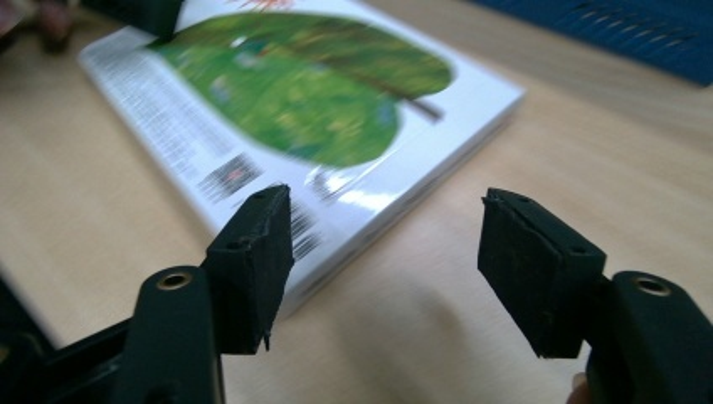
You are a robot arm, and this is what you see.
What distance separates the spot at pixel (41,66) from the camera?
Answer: 23.9 cm
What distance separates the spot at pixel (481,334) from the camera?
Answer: 13.5 cm
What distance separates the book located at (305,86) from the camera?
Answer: 18.8 cm
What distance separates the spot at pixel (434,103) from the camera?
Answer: 17.8 cm
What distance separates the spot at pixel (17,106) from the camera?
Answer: 22.0 cm
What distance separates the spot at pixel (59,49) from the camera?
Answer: 24.6 cm
